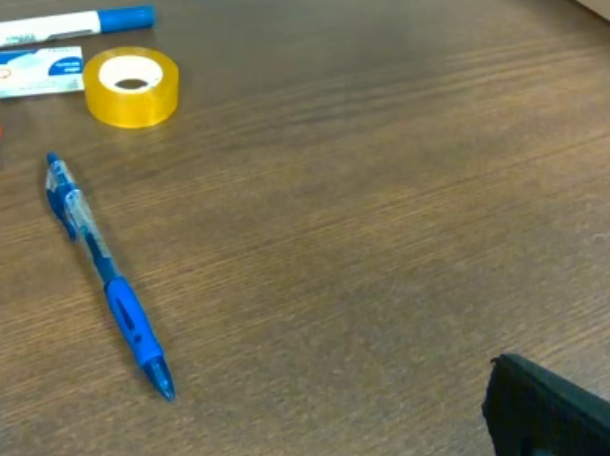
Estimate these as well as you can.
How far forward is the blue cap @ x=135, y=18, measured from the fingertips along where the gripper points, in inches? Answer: 12 inches.
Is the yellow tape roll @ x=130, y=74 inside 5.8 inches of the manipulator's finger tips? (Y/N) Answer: N.
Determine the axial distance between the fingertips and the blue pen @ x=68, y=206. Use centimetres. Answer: 15 centimetres.
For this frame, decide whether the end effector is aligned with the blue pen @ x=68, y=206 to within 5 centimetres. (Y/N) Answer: N.
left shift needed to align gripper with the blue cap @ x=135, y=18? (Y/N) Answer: Y.
